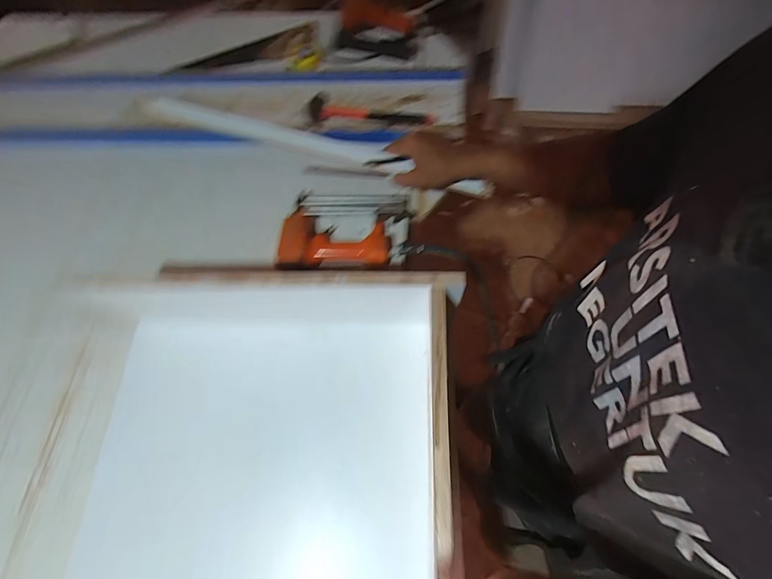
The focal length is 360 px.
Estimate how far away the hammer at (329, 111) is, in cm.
74.9
